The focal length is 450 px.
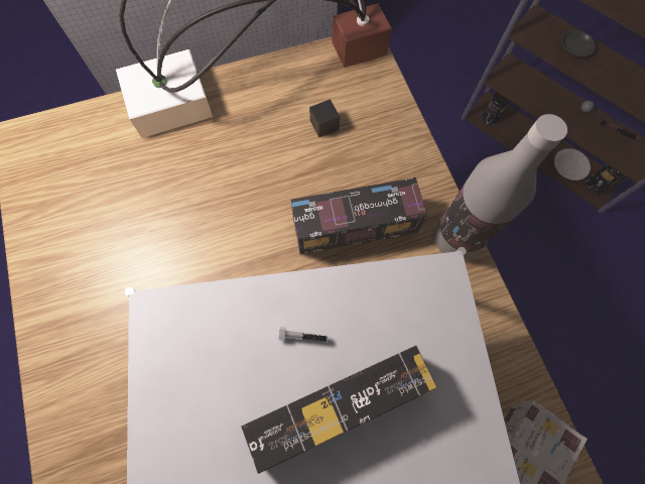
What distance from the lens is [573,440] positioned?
56.0cm

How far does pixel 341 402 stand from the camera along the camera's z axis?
42.7cm

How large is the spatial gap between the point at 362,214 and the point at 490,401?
0.299 m

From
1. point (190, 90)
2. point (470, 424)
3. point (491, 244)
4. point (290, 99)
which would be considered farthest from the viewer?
point (491, 244)

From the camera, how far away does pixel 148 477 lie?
0.440m

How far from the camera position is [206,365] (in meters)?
0.476

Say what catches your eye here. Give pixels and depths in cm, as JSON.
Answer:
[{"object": "bolt", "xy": [299, 336], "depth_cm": 47.8}, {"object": "cube", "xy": [325, 118], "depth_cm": 74.2}, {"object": "bottle", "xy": [497, 191], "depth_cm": 51.3}, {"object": "box", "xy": [358, 215], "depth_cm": 65.1}]

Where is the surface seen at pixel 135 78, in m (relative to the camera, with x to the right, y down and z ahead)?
(-0.305, -0.267, 0.739)

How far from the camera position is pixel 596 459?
143.8 centimetres

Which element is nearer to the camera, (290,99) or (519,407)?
(519,407)

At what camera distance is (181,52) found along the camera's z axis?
0.758 metres

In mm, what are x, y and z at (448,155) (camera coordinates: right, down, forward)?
(503, -343, 1802)

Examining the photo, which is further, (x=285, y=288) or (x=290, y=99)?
(x=290, y=99)

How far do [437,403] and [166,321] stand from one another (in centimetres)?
30.0

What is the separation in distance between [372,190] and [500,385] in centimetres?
33.2

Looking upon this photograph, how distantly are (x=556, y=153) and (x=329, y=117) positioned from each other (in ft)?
4.578

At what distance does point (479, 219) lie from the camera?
1.852 feet

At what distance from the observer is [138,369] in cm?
47.3
